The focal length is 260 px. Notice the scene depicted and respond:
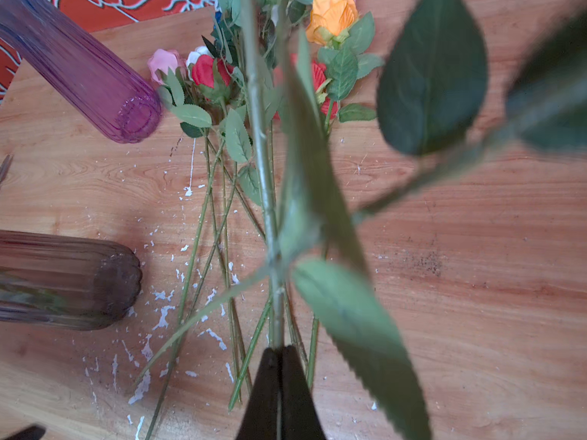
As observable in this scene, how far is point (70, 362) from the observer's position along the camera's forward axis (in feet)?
1.061

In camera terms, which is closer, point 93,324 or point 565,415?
point 565,415

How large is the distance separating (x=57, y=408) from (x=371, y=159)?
0.483 m

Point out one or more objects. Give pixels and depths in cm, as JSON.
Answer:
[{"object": "brown vase", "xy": [41, 277], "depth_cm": 23.3}, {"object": "wooden tabletop", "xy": [517, 269], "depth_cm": 24.9}]

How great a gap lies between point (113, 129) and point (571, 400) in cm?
57.7

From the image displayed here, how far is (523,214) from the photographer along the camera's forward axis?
261 mm

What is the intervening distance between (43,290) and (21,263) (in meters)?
0.031

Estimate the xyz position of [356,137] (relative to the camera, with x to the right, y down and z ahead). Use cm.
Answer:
(7.8, -9.7, 32.3)

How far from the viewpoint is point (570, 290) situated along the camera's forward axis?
0.237 metres

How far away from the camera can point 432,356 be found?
244mm

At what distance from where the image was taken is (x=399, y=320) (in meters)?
0.258

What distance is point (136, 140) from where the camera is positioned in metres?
0.401

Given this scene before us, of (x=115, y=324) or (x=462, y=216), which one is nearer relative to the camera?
(x=462, y=216)

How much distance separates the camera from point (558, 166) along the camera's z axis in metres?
0.267

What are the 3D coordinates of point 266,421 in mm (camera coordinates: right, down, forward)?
(-7, 46, 63)

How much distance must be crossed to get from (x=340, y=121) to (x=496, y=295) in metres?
0.240

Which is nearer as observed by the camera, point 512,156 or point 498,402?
point 498,402

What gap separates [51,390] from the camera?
0.318 meters
